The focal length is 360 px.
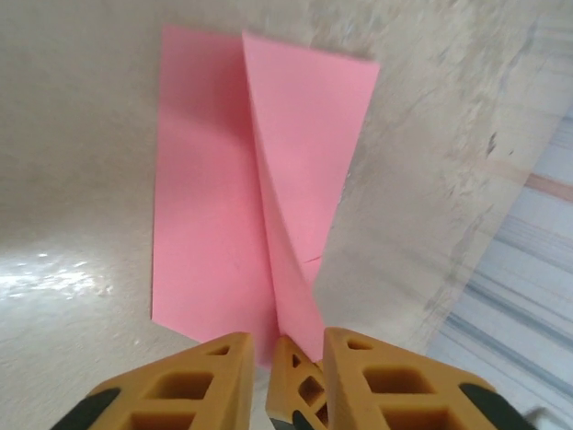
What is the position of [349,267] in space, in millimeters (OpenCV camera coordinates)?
(41, 34, 235)

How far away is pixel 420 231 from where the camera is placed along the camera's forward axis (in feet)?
1.024

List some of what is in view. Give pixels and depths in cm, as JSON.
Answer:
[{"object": "folded pink paper", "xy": [213, 226], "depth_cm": 13.0}]

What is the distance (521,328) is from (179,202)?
27.72 inches

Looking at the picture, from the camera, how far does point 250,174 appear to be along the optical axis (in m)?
0.131

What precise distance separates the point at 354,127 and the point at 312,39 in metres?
0.050

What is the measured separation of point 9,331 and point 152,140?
0.209 feet

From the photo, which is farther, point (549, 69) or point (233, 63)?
point (549, 69)

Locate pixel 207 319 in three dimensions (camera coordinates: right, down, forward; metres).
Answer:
(-0.034, 0.044, 0.151)

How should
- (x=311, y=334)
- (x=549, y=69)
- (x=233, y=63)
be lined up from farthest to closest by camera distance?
(x=549, y=69)
(x=311, y=334)
(x=233, y=63)

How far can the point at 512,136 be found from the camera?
39.7 cm

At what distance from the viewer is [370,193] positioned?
0.688 ft

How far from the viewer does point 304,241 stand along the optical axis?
17.9 centimetres

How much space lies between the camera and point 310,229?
0.178 m

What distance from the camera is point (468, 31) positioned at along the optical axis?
0.207m

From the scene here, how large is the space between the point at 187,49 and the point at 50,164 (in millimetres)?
45

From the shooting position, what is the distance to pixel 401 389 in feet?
0.239

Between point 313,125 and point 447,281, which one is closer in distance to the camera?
point 313,125
